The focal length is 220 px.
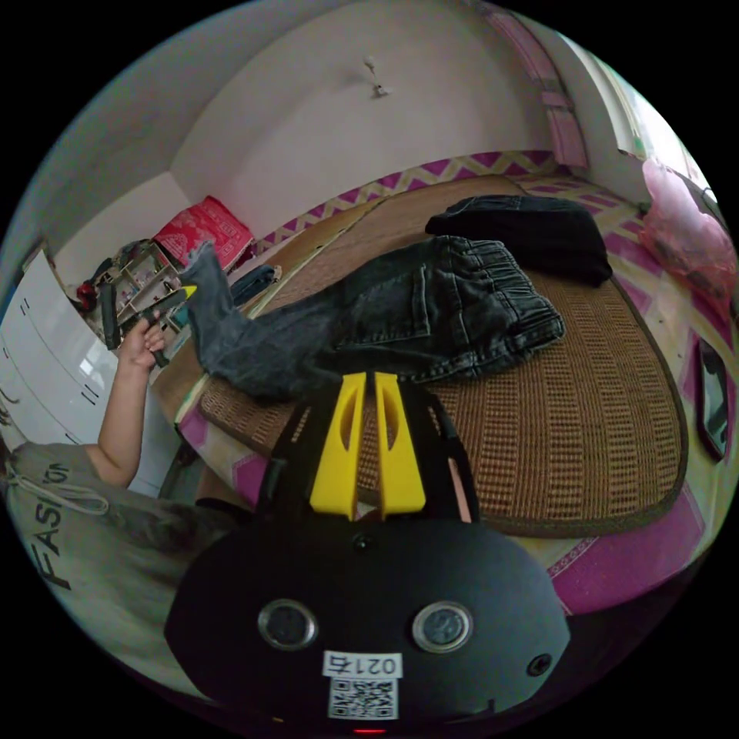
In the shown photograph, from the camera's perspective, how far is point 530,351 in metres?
0.240

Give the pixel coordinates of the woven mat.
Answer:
(585, 430)

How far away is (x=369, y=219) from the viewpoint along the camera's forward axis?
1158 mm

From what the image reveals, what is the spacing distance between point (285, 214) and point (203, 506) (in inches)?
123.21

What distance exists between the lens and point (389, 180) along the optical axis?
1.607 m

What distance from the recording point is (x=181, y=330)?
234.9 cm

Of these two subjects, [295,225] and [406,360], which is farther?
[295,225]

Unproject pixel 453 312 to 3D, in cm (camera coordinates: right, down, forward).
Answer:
(12.1, -9.6, 30.6)

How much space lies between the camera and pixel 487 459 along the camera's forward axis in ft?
0.688

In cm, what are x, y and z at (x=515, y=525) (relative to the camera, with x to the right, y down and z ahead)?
(14.1, 14.7, 15.8)

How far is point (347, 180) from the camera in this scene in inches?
67.85

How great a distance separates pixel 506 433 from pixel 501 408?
0.105 ft

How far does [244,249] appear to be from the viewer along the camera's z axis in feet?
8.552

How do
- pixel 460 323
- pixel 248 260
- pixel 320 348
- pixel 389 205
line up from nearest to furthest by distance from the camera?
pixel 460 323, pixel 320 348, pixel 389 205, pixel 248 260

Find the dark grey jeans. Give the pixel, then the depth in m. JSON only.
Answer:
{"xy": [399, 315], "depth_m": 0.363}

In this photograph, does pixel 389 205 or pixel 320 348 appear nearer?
pixel 320 348

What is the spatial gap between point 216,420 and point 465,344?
0.576 m

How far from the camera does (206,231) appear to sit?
218.1 cm

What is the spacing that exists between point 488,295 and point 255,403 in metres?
0.491
